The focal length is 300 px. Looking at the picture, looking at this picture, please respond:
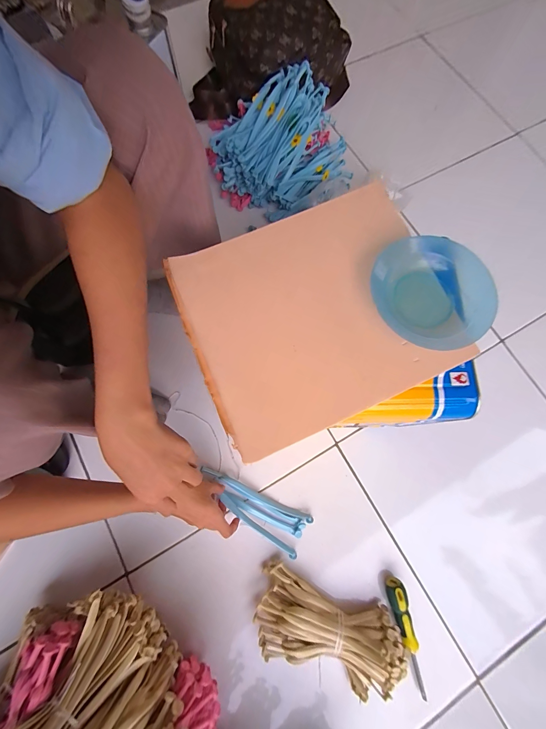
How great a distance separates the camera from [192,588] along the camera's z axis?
1.576 ft

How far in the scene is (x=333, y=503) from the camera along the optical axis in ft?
1.661

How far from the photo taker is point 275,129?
21.86 inches

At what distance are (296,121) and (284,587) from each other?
0.793 m

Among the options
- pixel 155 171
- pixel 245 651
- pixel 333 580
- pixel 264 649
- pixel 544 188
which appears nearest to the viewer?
pixel 155 171

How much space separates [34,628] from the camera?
1.288 ft

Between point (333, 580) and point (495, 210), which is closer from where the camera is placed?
point (333, 580)

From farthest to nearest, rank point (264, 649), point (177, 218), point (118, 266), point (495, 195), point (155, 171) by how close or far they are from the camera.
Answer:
point (495, 195) → point (264, 649) → point (177, 218) → point (155, 171) → point (118, 266)

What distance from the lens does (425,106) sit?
0.887 m

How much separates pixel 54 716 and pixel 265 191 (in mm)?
819

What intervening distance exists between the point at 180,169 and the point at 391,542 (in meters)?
0.603

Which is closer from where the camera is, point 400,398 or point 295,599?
point 400,398

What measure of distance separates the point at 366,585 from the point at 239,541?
0.718ft

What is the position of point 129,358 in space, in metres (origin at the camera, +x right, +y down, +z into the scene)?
(-0.125, -0.005, 0.257)

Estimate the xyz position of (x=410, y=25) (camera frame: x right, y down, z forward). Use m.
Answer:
(0.373, -0.918, 0.800)

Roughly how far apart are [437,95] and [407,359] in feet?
3.227

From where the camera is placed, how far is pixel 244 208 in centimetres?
63.7

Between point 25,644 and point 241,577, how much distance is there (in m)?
0.287

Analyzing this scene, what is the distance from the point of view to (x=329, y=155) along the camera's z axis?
2.059ft

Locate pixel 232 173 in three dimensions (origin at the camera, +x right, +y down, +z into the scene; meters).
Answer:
(-0.081, -0.385, 0.595)

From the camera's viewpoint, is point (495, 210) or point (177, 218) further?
point (495, 210)

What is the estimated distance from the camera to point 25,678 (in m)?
0.336

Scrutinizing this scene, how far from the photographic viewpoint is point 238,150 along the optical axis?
22.26 inches
